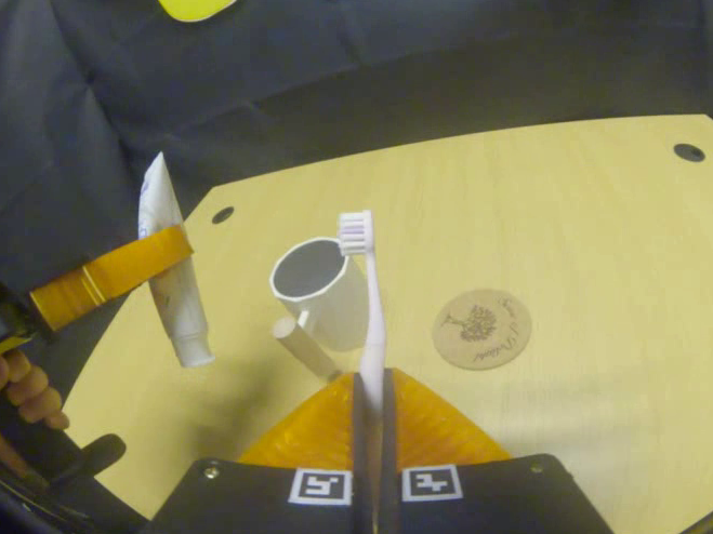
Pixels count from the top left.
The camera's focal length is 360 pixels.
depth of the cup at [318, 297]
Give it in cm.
27.6 centimeters.
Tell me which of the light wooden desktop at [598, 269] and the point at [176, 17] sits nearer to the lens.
The light wooden desktop at [598, 269].
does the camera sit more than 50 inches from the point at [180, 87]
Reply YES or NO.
NO.
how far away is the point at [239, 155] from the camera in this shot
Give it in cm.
79.1 centimeters.
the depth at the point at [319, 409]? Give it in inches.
4.7 inches.
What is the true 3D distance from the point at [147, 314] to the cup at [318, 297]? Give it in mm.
445 millimeters.
